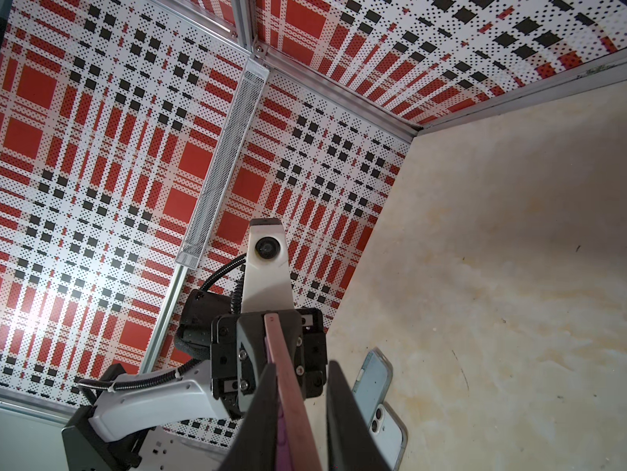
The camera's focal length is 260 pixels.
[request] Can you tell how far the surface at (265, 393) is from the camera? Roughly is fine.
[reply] 78 mm
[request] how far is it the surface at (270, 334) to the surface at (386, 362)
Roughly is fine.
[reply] 354 mm
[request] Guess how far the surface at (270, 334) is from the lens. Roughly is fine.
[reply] 169 mm
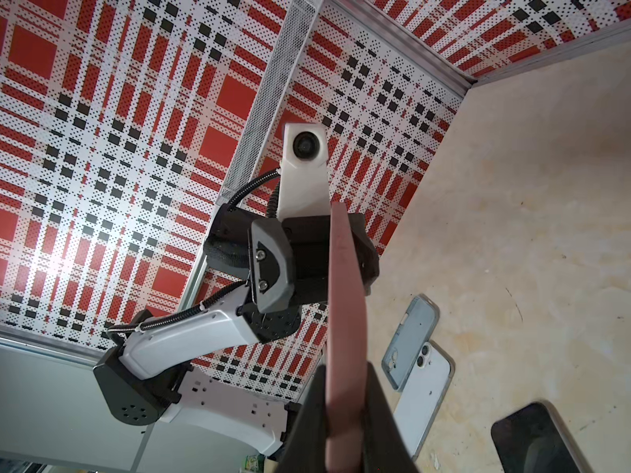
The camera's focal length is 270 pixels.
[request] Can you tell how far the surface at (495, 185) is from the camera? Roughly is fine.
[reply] 406 mm
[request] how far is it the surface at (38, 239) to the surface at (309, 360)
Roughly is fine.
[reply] 749 mm
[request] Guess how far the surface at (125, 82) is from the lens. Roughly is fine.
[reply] 607 mm
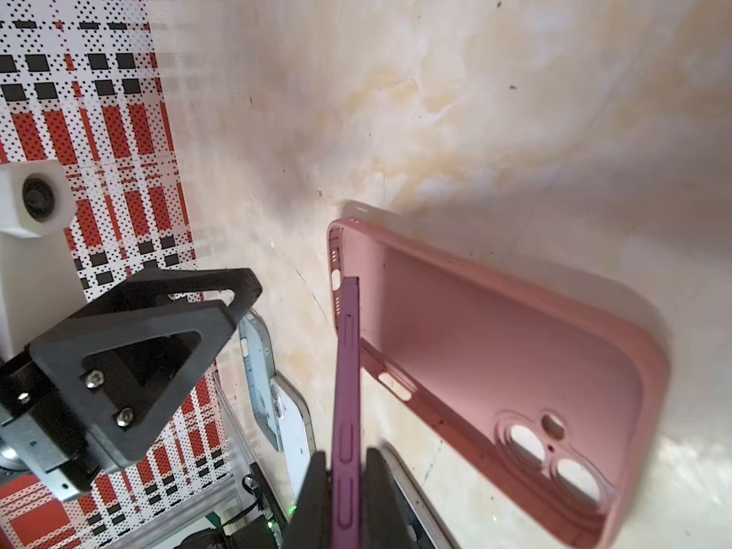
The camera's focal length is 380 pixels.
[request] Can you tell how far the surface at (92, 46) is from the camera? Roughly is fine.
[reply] 469 mm
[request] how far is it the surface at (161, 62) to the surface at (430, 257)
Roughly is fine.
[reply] 471 mm
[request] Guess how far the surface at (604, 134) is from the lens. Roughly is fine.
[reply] 98 mm
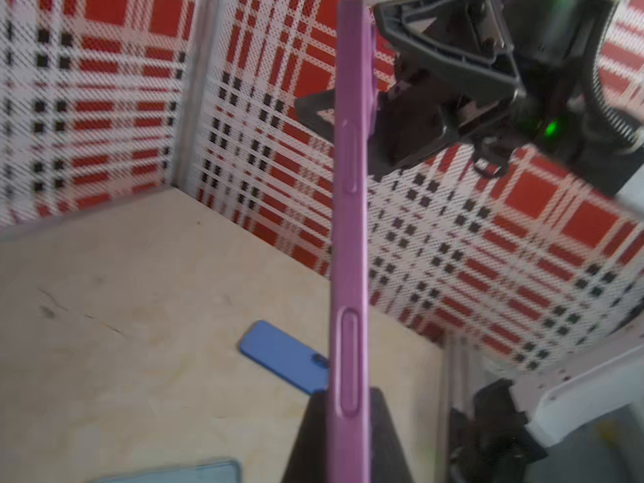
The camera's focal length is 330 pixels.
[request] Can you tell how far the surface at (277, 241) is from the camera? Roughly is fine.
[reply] 840 mm
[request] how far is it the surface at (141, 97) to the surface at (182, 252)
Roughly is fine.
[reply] 302 mm
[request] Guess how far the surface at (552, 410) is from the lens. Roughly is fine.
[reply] 376 mm
